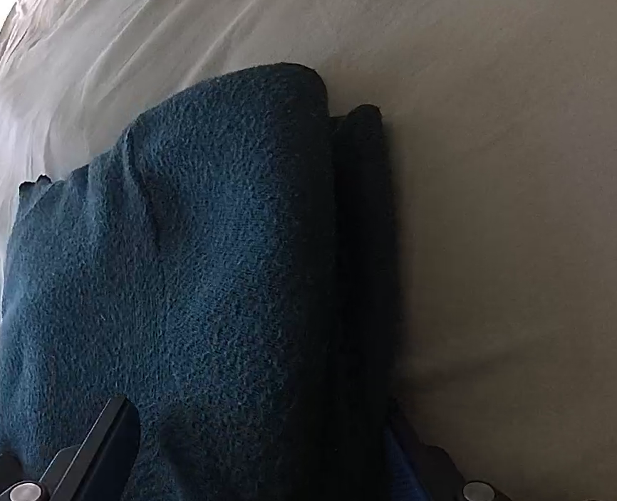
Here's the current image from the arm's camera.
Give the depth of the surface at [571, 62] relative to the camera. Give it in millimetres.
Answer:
90 millimetres
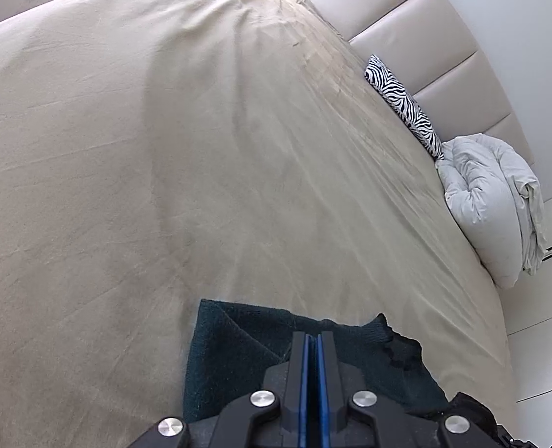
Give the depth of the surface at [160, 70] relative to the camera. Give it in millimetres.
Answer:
276 millimetres
